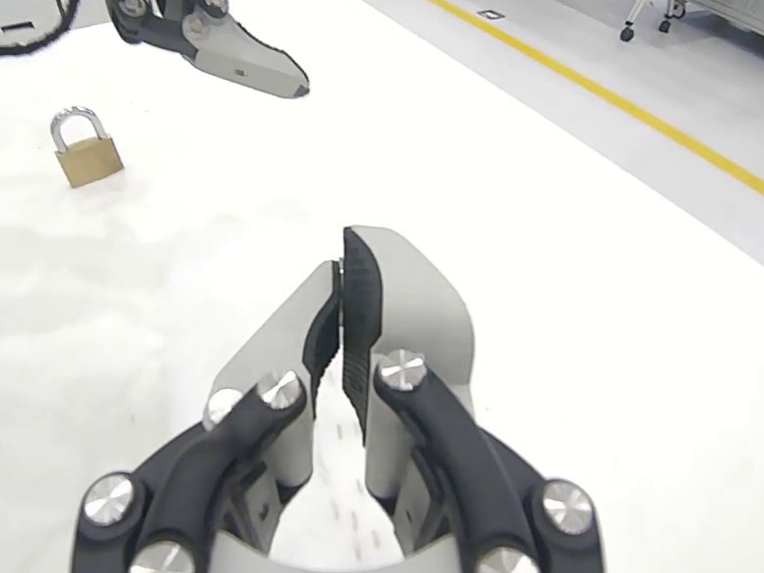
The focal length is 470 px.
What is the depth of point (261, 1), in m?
0.64
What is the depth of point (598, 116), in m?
1.90
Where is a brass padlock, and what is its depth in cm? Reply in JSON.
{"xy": [92, 159], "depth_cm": 37.8}
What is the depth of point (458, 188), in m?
0.39
